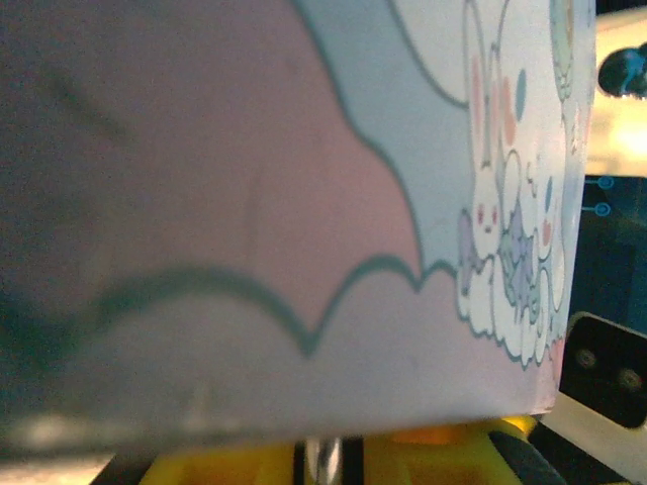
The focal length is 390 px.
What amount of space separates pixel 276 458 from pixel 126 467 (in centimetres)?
2.0

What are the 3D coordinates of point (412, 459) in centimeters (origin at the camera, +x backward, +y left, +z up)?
(-5.6, -1.3, -3.1)

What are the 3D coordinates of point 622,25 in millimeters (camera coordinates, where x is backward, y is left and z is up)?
(-322, -246, 178)

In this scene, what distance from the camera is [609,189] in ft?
1.678

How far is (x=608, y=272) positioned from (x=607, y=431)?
415 mm

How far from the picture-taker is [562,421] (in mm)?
183

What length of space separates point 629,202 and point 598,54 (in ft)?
0.849

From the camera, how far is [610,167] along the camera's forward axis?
0.359 metres

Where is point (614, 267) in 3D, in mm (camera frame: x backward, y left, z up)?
(-501, -374, -33)

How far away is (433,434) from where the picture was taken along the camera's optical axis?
6.1cm

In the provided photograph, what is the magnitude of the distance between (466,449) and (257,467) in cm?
3.0

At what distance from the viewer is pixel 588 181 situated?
1.721ft

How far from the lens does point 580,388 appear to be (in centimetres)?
18.6

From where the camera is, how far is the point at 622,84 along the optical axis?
0.318m

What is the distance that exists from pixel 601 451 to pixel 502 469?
160 mm

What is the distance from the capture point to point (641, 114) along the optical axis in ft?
1.026

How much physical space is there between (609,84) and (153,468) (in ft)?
1.337

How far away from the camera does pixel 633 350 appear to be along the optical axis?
0.581ft
